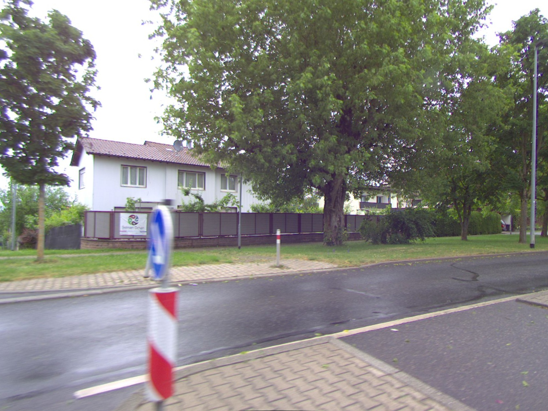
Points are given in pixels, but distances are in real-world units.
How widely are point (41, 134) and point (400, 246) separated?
492 inches

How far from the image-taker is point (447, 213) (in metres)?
26.9

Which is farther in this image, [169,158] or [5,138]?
[169,158]

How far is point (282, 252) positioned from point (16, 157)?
8330mm

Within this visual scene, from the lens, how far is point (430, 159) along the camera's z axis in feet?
48.2

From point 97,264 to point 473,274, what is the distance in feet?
28.8

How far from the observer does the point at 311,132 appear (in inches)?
504

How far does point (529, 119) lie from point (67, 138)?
20.1m

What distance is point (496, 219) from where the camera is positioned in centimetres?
4117

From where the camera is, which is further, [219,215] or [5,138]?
[219,215]

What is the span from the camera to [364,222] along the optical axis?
20.3 metres

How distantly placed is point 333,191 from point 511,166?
13.7m

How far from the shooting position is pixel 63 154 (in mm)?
10235

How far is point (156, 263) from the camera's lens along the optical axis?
8.06 meters

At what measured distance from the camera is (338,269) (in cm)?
812

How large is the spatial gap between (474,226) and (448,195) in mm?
16059

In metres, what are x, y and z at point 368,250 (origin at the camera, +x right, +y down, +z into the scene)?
(3.33, 1.53, 11.78)

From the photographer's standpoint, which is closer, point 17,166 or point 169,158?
point 17,166

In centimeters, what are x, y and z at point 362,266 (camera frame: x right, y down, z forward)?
(227, 151, 862)

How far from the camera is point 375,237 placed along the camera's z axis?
18968mm

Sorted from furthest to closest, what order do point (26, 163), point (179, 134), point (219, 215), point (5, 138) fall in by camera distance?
point (219, 215) → point (179, 134) → point (26, 163) → point (5, 138)

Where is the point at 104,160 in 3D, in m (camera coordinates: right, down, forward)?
(-12.45, -3.16, 24.98)

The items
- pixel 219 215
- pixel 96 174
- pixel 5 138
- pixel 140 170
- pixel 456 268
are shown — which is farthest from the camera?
pixel 140 170
